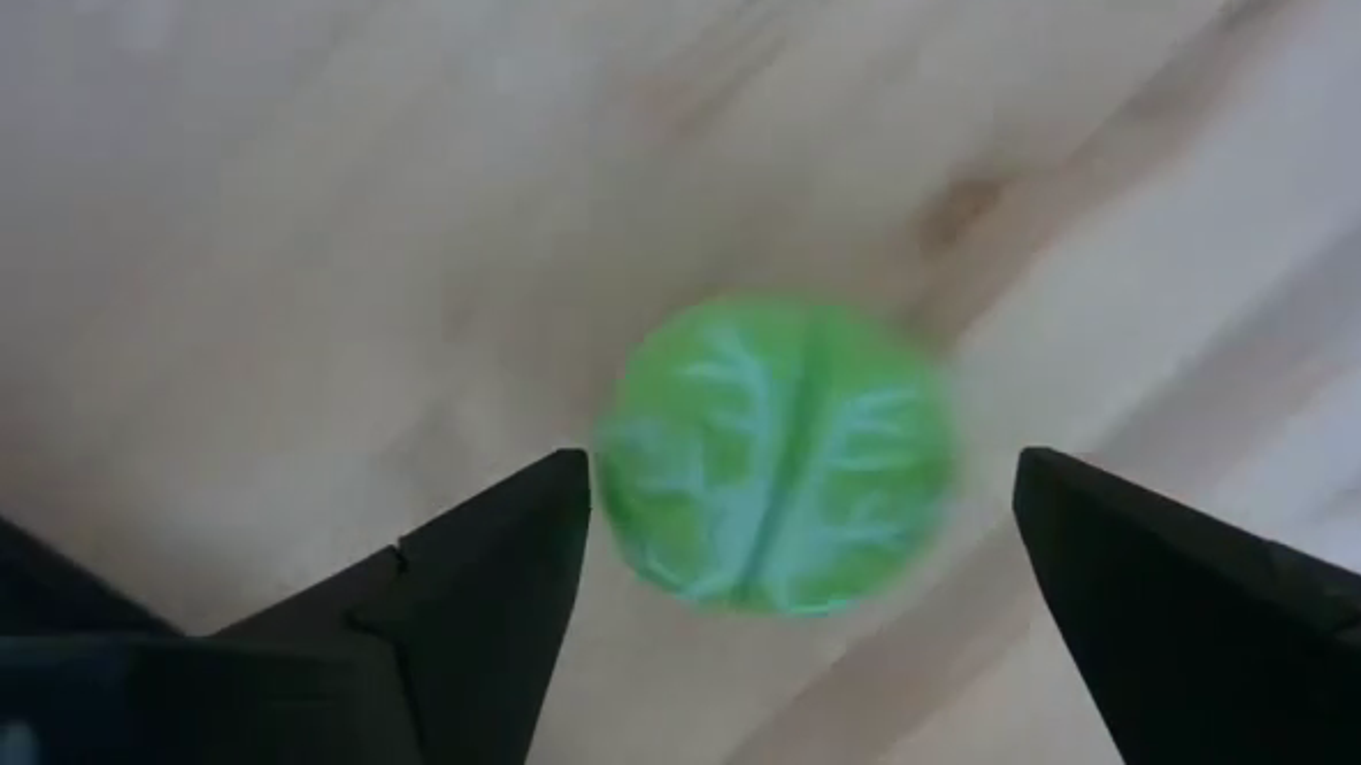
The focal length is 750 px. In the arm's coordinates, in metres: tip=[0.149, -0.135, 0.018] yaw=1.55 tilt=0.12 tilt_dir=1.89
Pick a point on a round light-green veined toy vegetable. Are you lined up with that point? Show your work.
Round light-green veined toy vegetable: pixel (773, 430)
Spot straight below the gripper: (809, 488)
Offset right in the picture ~ -0.006 m
Offset up in the picture ~ 0.013 m
Picture right, in the arm's axes = (cos(yaw), sin(yaw)) = (cos(1.55), sin(1.55)) = (0.021, 1.000)
Picture up, in the arm's axes = (-sin(yaw), cos(yaw)) = (-1.000, 0.021)
Move = offset right * picture right + offset up * picture up = -0.006 * (0.021, 1.000) + 0.013 * (-1.000, 0.021) = (-0.013, -0.006) m
Goal = tip + move = (0.149, -0.135) + (-0.013, -0.006) = (0.136, -0.141) m
Distance to move = sqrt((-0.013)**2 + (-0.006)**2) = 0.014 m
Lined up (within 0.02 m)? 0.014 < 0.02, so yes
